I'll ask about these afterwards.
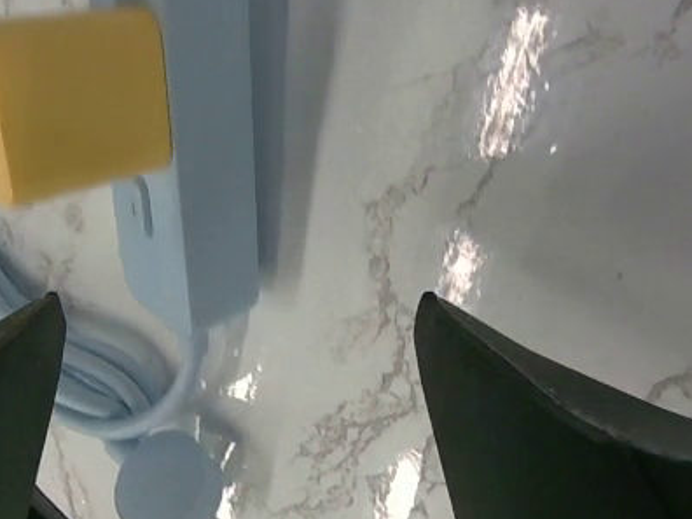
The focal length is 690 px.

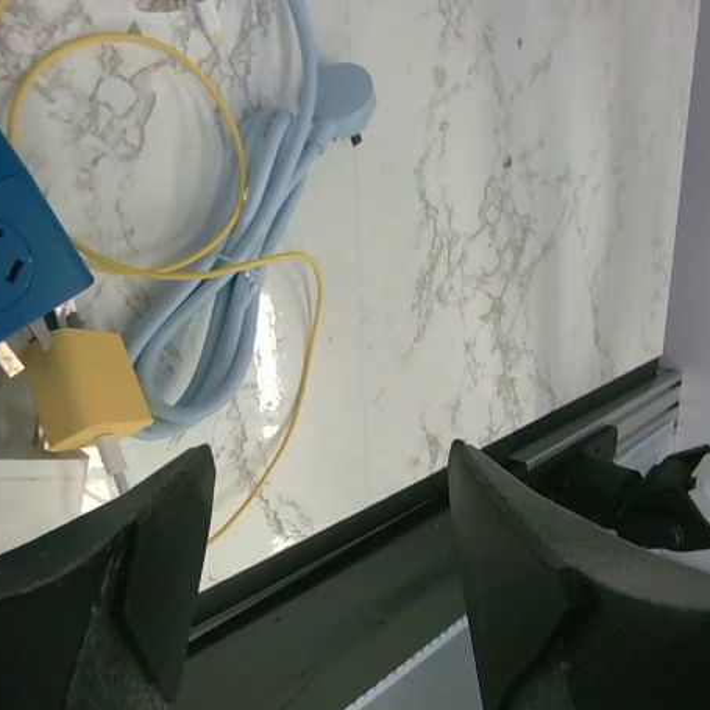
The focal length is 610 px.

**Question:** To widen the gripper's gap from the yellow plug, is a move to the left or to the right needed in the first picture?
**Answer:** right

